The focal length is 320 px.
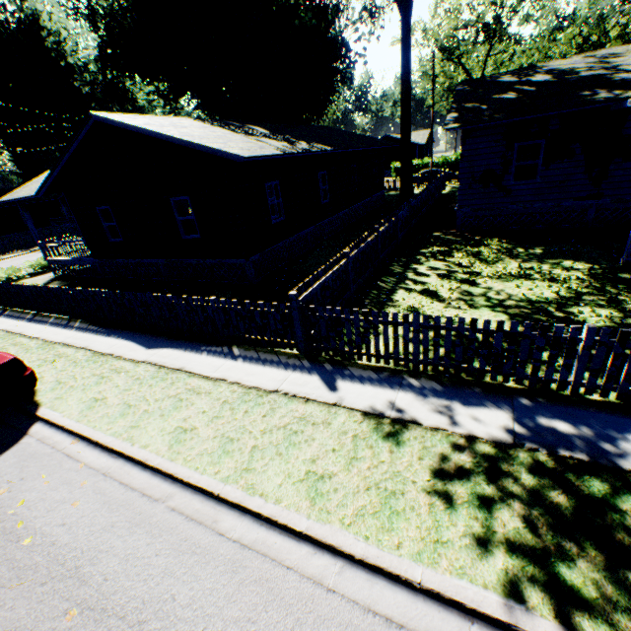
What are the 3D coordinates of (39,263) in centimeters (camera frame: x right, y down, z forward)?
(-1781, -335, 2039)

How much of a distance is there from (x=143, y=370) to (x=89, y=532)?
3.91m

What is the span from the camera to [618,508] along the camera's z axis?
3.53 m

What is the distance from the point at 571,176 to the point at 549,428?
1298cm

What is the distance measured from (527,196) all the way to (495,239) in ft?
7.98

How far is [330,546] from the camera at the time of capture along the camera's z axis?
3.62m

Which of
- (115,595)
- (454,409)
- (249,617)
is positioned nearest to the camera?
(249,617)

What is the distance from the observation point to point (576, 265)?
389 inches

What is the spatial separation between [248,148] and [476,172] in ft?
32.9

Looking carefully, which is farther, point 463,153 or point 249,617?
point 463,153

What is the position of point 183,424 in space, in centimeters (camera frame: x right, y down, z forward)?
(-238, 197, 571)

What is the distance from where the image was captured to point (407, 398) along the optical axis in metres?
5.53

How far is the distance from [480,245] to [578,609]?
12.5 m

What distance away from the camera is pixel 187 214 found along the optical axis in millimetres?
21484

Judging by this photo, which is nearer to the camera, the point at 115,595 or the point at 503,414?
the point at 115,595

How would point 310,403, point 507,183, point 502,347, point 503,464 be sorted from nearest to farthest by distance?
point 503,464, point 310,403, point 502,347, point 507,183

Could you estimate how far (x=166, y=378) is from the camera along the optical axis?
23.5 ft

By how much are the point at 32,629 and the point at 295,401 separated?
4.02 m

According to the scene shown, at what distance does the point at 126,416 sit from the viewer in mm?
6133

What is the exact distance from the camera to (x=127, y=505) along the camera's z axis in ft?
14.8

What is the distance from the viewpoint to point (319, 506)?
4008mm

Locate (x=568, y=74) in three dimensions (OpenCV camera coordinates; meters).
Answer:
(10.65, -10.15, 13.28)

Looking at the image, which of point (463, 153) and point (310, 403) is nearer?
point (310, 403)
